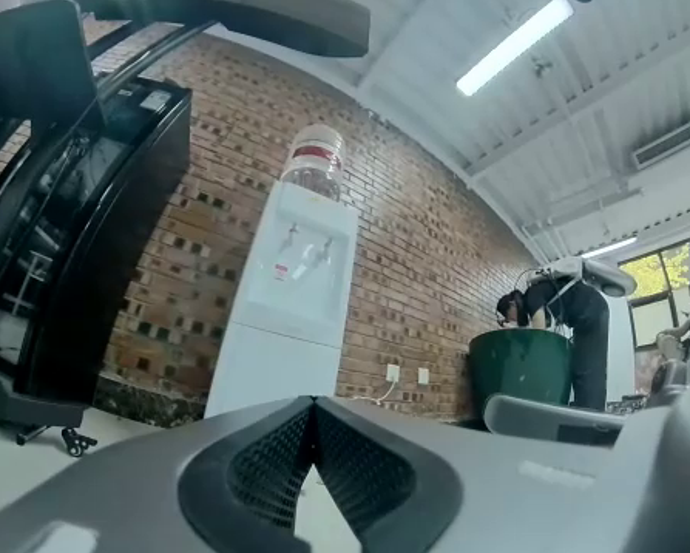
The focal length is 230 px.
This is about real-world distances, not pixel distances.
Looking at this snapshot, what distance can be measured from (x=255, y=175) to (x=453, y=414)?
186.6cm

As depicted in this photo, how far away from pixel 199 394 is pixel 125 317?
1.275 ft

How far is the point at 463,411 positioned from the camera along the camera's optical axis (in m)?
1.45

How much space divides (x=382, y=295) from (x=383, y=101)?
207.4 cm

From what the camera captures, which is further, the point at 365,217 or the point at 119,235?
the point at 365,217

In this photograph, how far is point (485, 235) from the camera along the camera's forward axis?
7.875 ft

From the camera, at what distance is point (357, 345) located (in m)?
1.10

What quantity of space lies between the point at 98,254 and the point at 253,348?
17.92 inches

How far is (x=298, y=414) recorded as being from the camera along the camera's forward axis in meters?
0.09

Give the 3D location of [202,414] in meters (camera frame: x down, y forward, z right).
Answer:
(0.488, 0.642, -0.484)

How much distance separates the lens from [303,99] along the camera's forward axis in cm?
143.2

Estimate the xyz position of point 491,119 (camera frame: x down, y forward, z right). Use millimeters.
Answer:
(-1741, 2192, 1687)

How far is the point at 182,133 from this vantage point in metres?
0.64

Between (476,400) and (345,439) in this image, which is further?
(476,400)

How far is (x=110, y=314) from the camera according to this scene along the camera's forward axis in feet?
1.67

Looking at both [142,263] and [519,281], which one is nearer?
[142,263]

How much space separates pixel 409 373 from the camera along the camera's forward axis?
1.25 m

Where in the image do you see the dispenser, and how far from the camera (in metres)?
(294, 306), 0.585 metres
